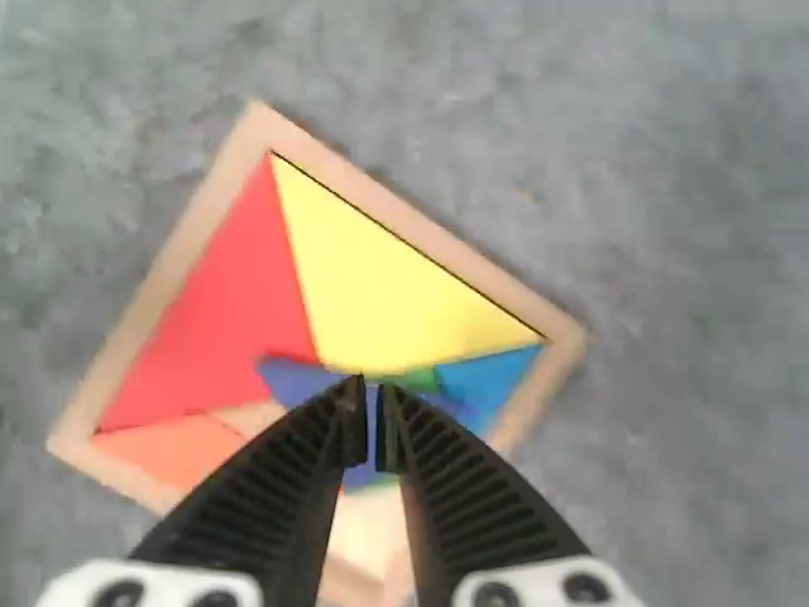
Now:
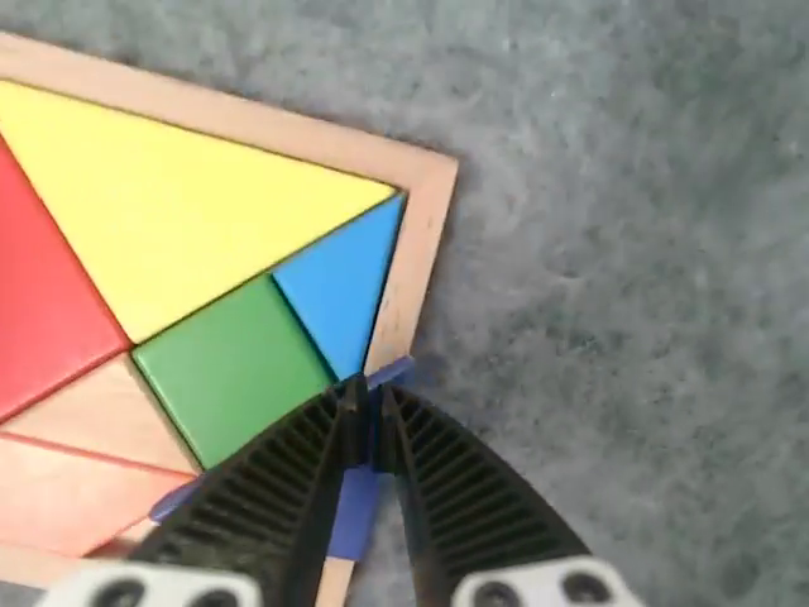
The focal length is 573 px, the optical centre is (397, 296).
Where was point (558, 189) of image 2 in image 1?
[645, 368]
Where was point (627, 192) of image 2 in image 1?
[690, 387]
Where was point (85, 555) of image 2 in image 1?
hidden
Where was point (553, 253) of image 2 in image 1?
[625, 411]
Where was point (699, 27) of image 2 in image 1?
[781, 291]
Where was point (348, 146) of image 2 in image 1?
[518, 296]
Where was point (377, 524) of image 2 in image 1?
hidden
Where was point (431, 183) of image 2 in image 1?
[567, 342]
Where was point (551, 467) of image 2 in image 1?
hidden
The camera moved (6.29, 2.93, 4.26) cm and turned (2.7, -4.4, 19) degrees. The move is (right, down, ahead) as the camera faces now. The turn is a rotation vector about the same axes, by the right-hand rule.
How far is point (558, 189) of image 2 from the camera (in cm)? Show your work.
In image 1: (645, 368)
Lens distortion: small
Corrected for the turn = (645, 368) rotated by (-2.7, 4.4, -19) degrees = (715, 302)
Shift in x = 715 - 558 = 157 px
Pixels from centre = 715 - 397 = 318 px
Depth = (focal length * move right - pixels from centre * move ahead) / shift = (573 * 6.29 - 318 * 4.26) / 157 = (3604.17 - 1354.68) / 157 = 2249.49 / 157 = 14.3 cm
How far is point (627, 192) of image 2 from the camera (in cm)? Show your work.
In image 1: (690, 387)
Lens distortion: small
Corrected for the turn = (690, 387) rotated by (-2.7, 4.4, -19) degrees = (768, 306)
Shift in x = 768 - 627 = 141 px
Pixels from centre = 768 - 397 = 371 px
Depth = (focal length * move right - pixels from centre * move ahead) / shift = (573 * 6.29 - 371 * 4.26) / 141 = (3604.17 - 1580.46) / 141 = 2023.71 / 141 = 14.4 cm
